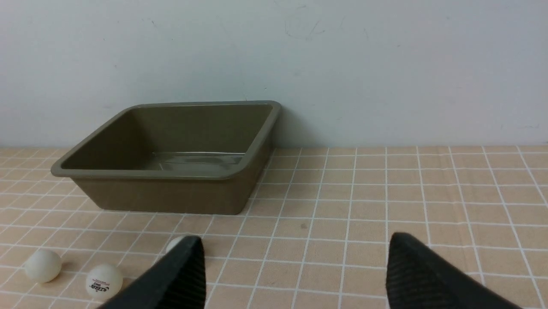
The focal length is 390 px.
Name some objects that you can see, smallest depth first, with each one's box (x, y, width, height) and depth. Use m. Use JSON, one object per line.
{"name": "white ball", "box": [86, 264, 37, 36], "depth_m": 0.444}
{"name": "white ball", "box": [24, 249, 38, 34], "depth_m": 0.491}
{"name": "dark brown plastic bin", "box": [51, 101, 230, 113], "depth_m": 0.710}

